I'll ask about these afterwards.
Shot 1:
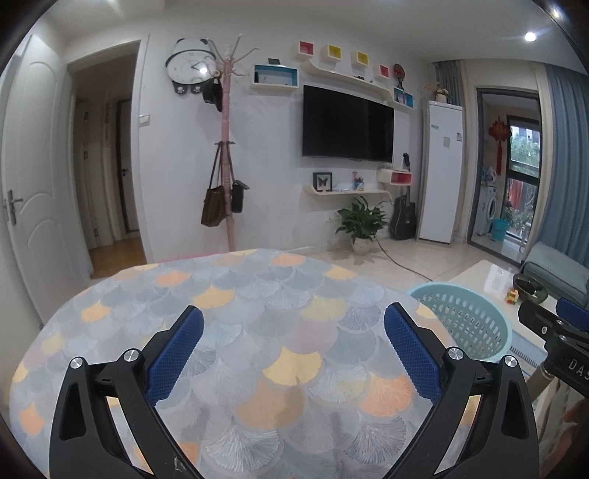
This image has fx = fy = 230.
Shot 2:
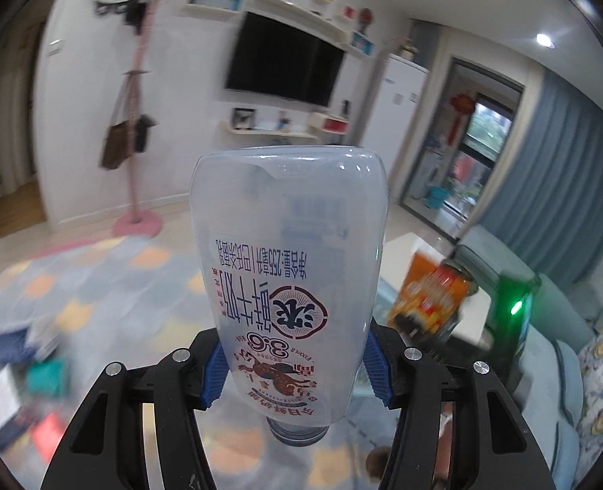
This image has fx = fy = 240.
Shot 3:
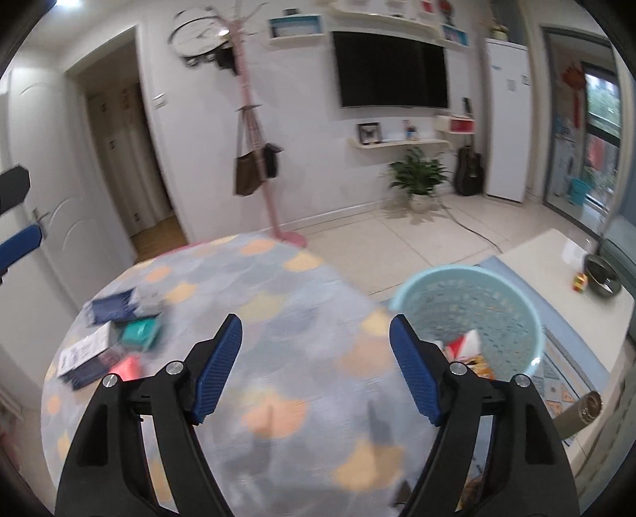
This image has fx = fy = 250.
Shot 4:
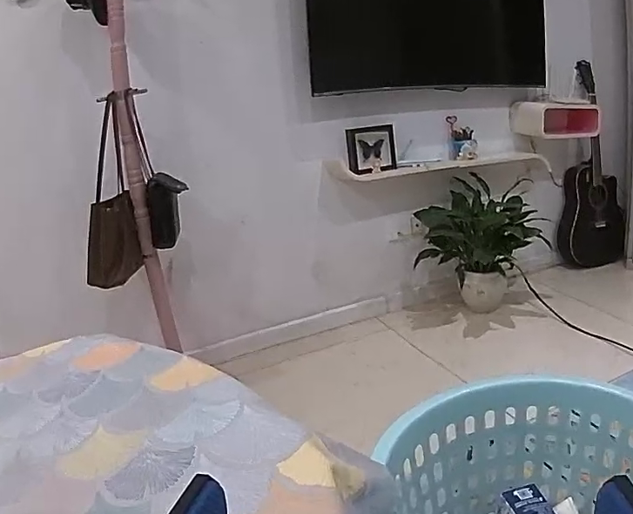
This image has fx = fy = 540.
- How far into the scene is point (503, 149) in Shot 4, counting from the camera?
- ~7 feet.
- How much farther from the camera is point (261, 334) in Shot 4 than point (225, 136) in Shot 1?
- 2 feet.
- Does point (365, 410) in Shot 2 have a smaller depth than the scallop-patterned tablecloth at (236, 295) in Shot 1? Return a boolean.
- True
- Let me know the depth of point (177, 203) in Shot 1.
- ~5 feet.
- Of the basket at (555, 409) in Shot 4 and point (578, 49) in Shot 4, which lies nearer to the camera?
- The basket at (555, 409) in Shot 4.
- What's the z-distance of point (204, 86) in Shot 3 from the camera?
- ~4 feet.
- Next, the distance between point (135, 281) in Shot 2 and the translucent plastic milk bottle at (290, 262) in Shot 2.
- ~1 foot.
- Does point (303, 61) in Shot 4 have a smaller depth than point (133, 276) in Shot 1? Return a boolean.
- False
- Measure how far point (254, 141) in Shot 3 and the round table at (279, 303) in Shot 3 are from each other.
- ~4 feet.
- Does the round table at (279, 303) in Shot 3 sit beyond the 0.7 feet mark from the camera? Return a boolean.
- True
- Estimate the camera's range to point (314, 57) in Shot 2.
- ~5 feet.
